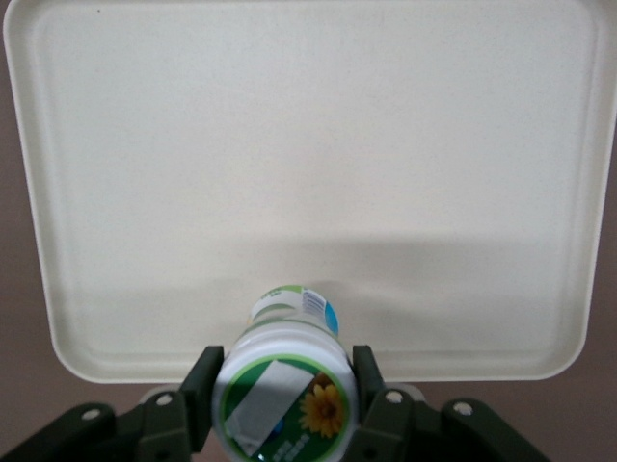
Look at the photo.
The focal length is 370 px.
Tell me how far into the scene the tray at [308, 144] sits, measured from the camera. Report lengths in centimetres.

about 25.1 centimetres

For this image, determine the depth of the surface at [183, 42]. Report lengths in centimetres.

about 23.9 centimetres

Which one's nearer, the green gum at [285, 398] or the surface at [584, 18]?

the green gum at [285, 398]

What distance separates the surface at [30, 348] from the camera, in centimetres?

about 28.0 centimetres

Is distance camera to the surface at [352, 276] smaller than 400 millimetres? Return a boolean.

true

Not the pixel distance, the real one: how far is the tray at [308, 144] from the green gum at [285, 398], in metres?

about 0.169 metres

